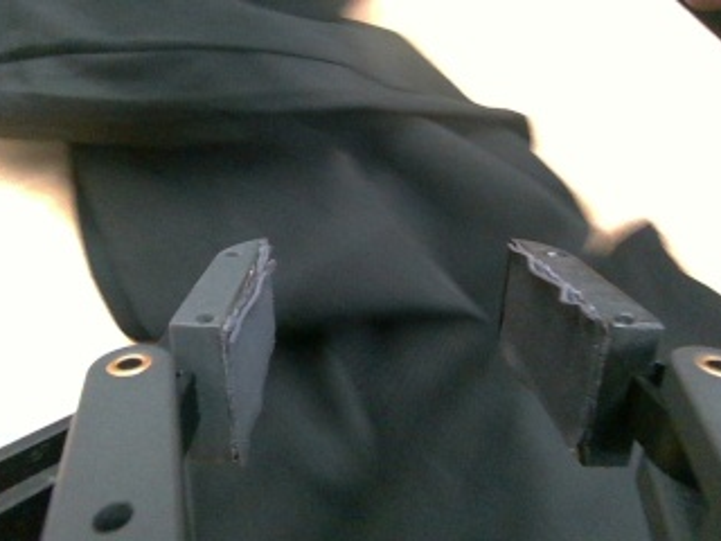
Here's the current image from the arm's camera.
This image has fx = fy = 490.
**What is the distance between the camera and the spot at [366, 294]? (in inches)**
8.1

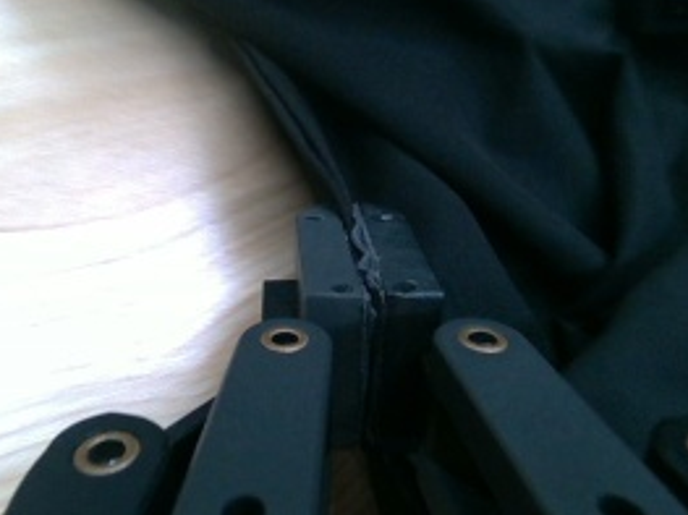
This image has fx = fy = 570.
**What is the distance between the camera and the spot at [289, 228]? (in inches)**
4.4

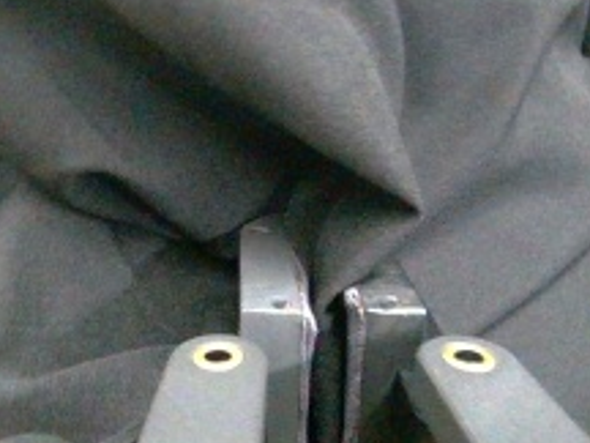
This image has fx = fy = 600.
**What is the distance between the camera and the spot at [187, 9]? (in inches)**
3.3

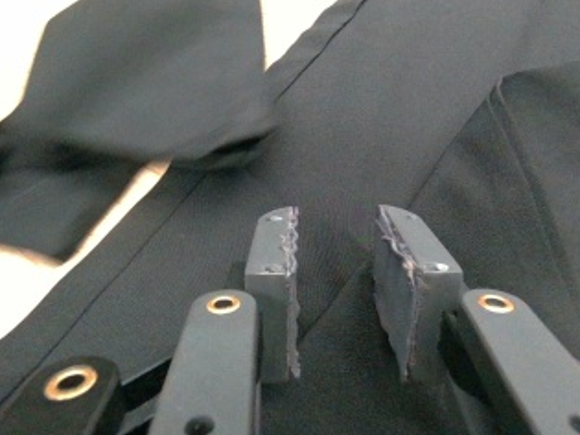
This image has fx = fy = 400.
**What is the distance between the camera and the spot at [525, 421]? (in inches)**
1.8

